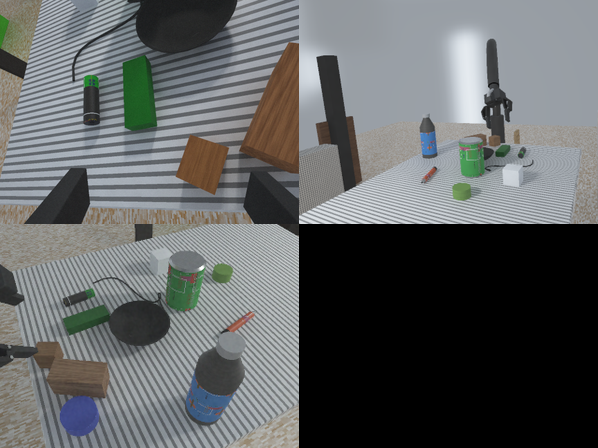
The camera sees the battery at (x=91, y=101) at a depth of 22.4 cm.
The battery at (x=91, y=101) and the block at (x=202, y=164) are 16.1 cm apart.
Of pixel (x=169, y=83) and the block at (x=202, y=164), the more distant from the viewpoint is pixel (x=169, y=83).
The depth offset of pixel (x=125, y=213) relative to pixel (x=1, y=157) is -61.1 cm.
